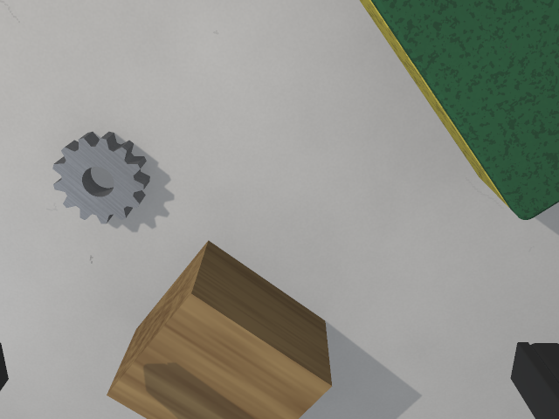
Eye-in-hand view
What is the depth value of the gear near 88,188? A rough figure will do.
Roughly 16 cm

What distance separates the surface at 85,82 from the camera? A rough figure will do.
Roughly 15 cm

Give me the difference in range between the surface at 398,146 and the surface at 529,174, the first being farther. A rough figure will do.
Roughly 3 cm

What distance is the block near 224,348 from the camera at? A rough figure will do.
Roughly 15 cm

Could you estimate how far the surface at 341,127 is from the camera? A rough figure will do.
Roughly 16 cm

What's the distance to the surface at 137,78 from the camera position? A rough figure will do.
Roughly 15 cm

